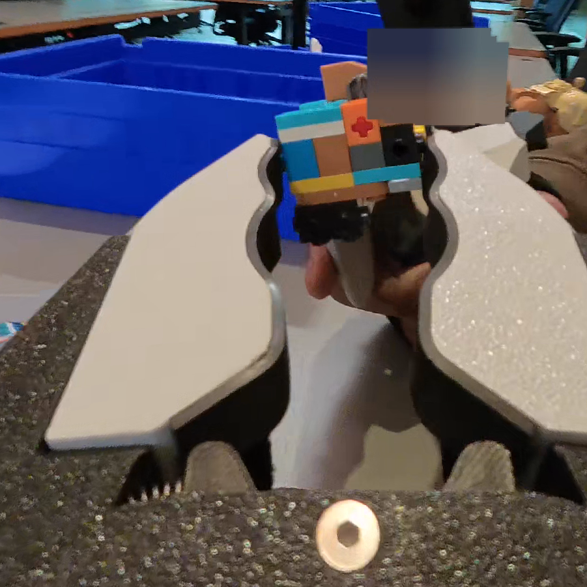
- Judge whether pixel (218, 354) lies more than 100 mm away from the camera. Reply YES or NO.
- NO
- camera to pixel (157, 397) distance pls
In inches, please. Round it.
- approx. 3 in
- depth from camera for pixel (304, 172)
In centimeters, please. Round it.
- approx. 13 cm
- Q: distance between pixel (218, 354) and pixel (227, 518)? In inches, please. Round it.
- approx. 1 in
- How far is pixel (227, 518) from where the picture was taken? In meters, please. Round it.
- approx. 0.06 m
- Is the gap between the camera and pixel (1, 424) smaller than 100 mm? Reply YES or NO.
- YES
